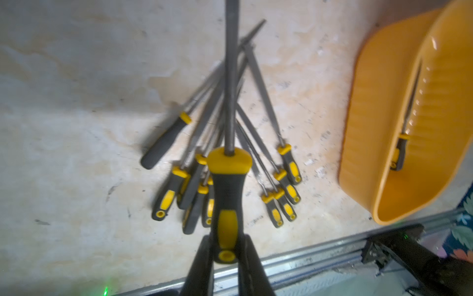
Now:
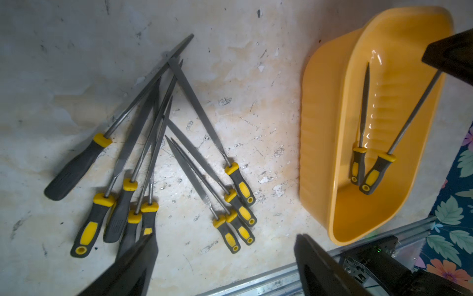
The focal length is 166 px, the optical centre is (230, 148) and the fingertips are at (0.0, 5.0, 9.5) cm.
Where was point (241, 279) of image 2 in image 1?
[277, 253]
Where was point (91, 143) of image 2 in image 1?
[176, 121]
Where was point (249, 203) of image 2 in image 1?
[296, 182]
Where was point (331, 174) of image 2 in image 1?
[384, 155]
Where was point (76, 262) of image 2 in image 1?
[151, 225]
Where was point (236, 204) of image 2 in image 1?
[285, 182]
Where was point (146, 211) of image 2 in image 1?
[212, 184]
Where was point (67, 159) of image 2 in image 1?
[156, 134]
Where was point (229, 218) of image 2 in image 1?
[277, 195]
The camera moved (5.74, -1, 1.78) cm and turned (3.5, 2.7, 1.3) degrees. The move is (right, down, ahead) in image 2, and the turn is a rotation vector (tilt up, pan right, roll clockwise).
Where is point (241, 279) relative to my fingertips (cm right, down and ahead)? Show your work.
In image 1: (277, 253)
Lens distortion: small
With the camera's turn undone = (277, 253) rotated by (-3.5, -2.7, -1.3) degrees = (273, 265)
Disparity in x = 273 - 241 = 32 px
Pixels from centre = 273 - 230 = 43 px
Depth = (focal length * move right - pixels from centre * move ahead) / disparity = (166 * 5.74 - 43 * 1.78) / 32 = (952.84 - 76.54) / 32 = 876.3 / 32 = 27.4 cm
Right of the camera ≈ 1.8 cm
Down from the camera ≈ 20.4 cm
From the fingertips = (right, down, depth) - fingertips = (1.8, 20.4, 27.4) - (0.0, 5.0, 9.5) = (1.8, 15.4, 17.9) cm
Would the fingertips close on that exact spot? no
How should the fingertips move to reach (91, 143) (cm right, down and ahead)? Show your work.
In image 1: (176, 121)
Lens distortion: small
With the camera's turn undone = (176, 121) rotated by (-3.5, -2.7, -1.3) degrees = (167, 132)
Disparity in x = 167 - 91 = 76 px
Pixels from centre = 167 - 230 = -63 px
Depth = (focal length * move right - pixels from centre * move ahead) / disparity = (166 * 5.74 - (-63) * 1.78) / 76 = (952.84 - (-112.14)) / 76 = 1064.98 / 76 = 14.0 cm
Right of the camera = (x - centre x) * depth / focal length = (91 - 230) * 14.0 / 166 = -11.7 cm
Down from the camera = (y - centre y) * depth / focal length = (143 - 148) * 14.0 / 166 = -0.4 cm
From the fingertips = (right, down, depth) - fingertips = (-11.7, -0.4, 14.0) - (0.0, 5.0, 9.5) = (-11.7, -5.4, 4.5) cm
Would the fingertips close on that exact spot? no
